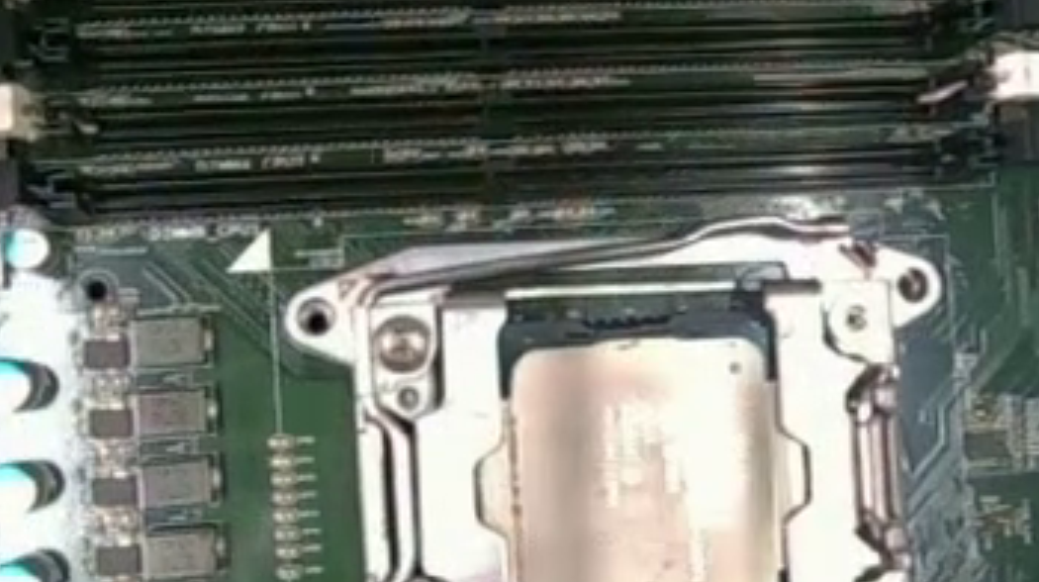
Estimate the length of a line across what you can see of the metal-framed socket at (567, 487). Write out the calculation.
Actual span ≈ 8.3 cm
Opposite edges: (360, 508), (895, 456)
Span in pixels = √((895 - 360)² + (508 - 456)²) = 538 px
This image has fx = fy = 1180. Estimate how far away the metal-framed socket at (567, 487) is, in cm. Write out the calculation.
Depth = focal length · actual span / span in pixels = 1180 · 8.3 / 538 = 18.2 cm
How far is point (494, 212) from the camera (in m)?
0.182
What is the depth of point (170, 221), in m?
0.178
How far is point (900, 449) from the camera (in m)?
0.188
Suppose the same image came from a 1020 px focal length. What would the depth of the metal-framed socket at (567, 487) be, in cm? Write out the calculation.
Depth = focal length · actual span / span in pixels = 1020 · 8.3 / 538 = 15.7 cm
